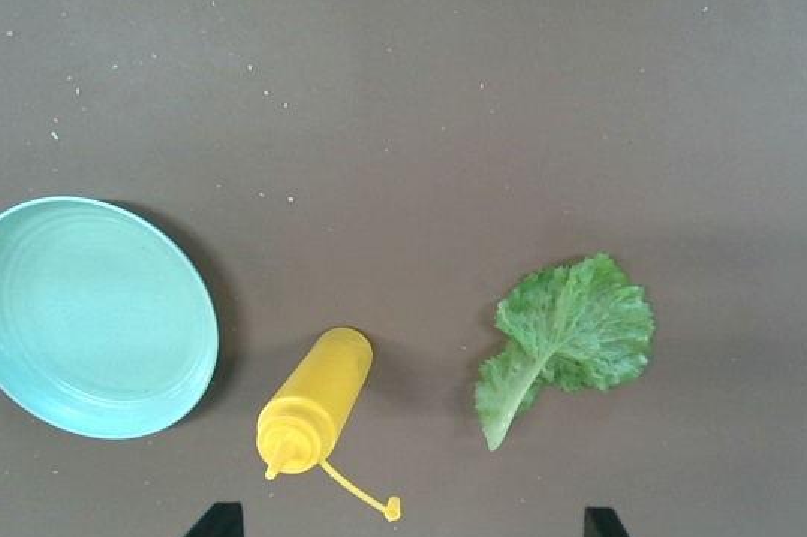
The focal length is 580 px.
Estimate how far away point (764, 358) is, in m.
0.468
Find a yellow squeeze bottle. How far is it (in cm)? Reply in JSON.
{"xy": [301, 422], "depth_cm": 32.6}
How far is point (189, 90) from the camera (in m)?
0.415
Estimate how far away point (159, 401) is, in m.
0.480
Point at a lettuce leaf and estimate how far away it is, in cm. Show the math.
Position in the image: (575, 322)
Endpoints: (480, 378), (644, 295)
Apparent span = sqrt((644 - 480)^2 + (378 - 295)^2) = 184 px
Physical span: about 14.3 cm
Distance = focal length * physical span / apparent span = 580 * 14.3 / 184 = 45.1 cm
